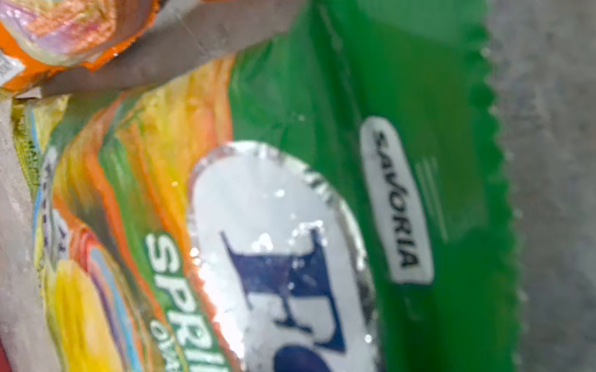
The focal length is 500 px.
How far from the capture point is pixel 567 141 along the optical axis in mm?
73

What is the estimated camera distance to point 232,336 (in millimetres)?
91

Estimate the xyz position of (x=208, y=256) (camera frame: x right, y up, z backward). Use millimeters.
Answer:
(-15, -11, -89)

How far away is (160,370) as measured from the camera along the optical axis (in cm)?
11.4

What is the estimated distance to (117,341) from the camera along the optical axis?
0.414 ft

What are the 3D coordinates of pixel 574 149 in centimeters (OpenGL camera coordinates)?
(4.3, 0.5, -7.3)

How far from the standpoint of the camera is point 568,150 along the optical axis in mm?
74

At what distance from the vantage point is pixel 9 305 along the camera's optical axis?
262 mm

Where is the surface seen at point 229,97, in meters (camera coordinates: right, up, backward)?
(-0.011, 0.013, -0.079)

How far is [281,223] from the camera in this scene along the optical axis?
0.075 m

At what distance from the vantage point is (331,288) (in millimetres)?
72

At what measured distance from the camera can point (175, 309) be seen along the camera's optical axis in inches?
4.04
